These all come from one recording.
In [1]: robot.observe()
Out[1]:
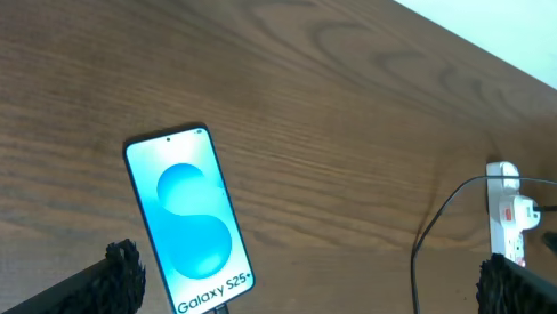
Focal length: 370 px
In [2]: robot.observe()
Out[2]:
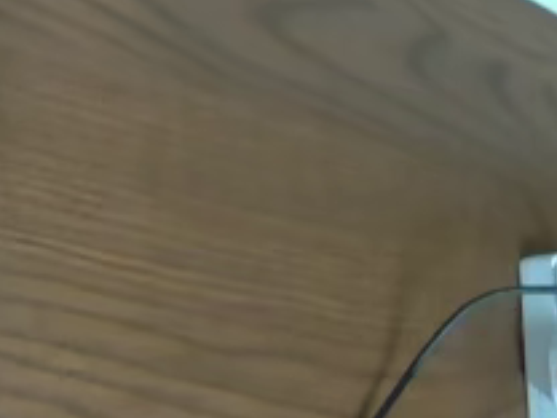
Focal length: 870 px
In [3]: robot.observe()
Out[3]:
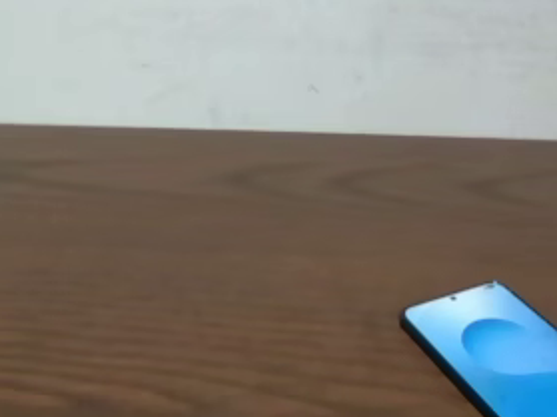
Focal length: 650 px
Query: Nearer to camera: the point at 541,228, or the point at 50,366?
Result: the point at 50,366
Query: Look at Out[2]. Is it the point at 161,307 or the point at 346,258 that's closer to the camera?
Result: the point at 161,307
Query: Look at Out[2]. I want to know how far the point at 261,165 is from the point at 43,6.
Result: 0.149 meters
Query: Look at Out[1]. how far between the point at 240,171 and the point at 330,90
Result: 0.153 meters
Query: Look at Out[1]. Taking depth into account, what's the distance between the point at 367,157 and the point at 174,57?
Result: 0.248 meters
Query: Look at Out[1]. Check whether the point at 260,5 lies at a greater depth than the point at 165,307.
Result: yep
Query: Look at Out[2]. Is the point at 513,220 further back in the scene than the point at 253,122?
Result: yep
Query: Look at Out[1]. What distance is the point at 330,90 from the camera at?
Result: 0.437 meters
